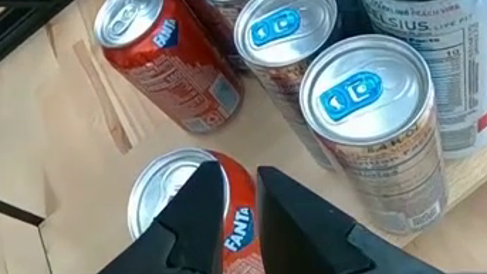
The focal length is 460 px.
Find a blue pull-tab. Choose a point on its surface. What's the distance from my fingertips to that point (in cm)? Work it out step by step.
Where the fingertips would meet: pixel (250, 180), depth ≈ 10.9 cm
Blue pull-tab: pixel (357, 92), depth ≈ 18.7 cm
Forward = object depth - fingertip depth = 18.7 - 10.9 = 7.8 cm
Right of the fingertips ≈ 5.1 cm
Down from the fingertips ≈ -2.2 cm
Distance = √(forward² + right² + down²) = √(7.8² + 5.1² + (-2.2)²) = 9.6 cm
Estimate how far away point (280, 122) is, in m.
0.353
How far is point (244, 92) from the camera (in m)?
0.381
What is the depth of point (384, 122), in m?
0.178
